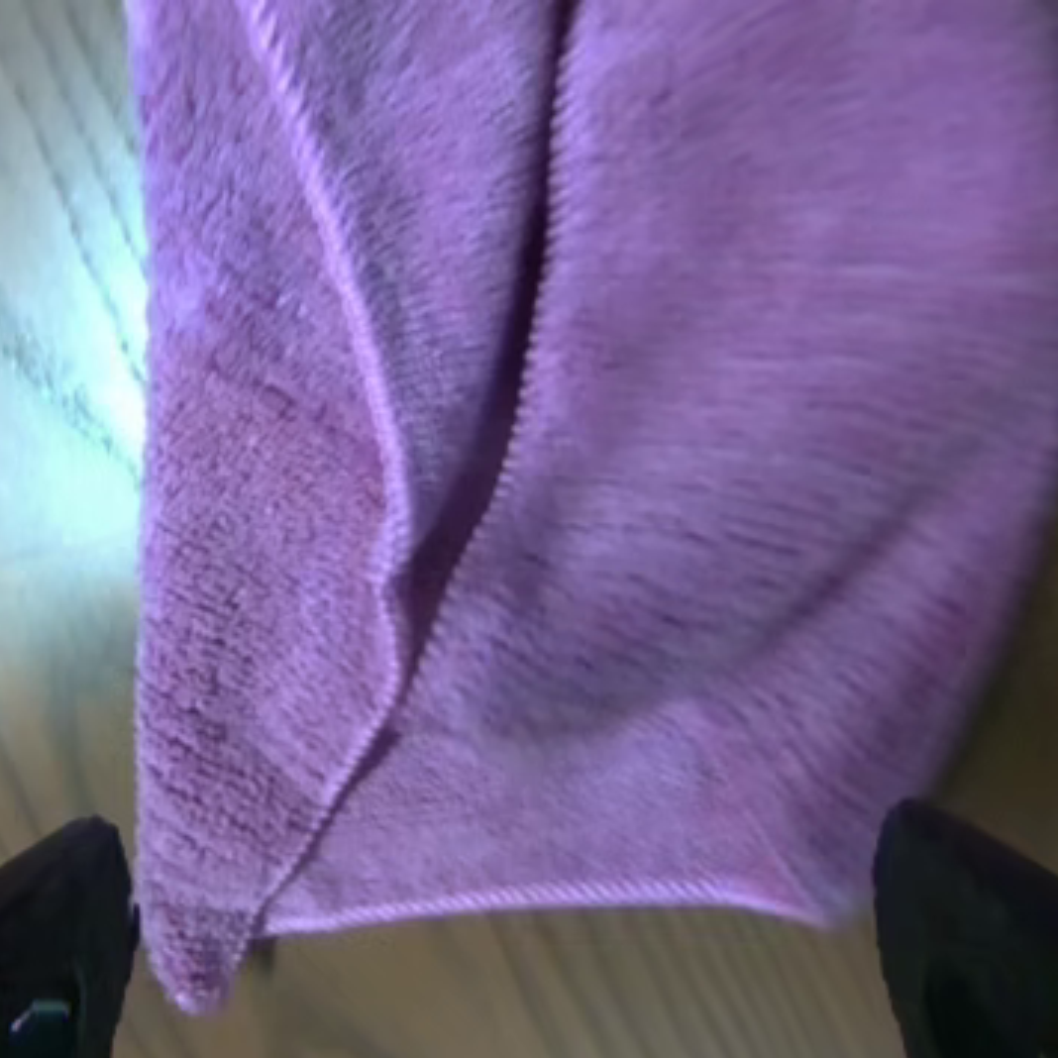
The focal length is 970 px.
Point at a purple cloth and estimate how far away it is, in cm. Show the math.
Location: (572, 619)
Opposite edges: (147, 505), (1053, 499)
Size in pixels = √((1053 − 147)² + (505 − 499)²) = 906 px
Actual size ≈ 15.7 cm
Depth = focal length × actual size / size in pixels = 970 × 15.7 / 906 = 16.8 cm
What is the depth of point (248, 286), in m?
0.166
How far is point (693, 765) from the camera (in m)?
0.175
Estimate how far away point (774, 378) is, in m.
0.150
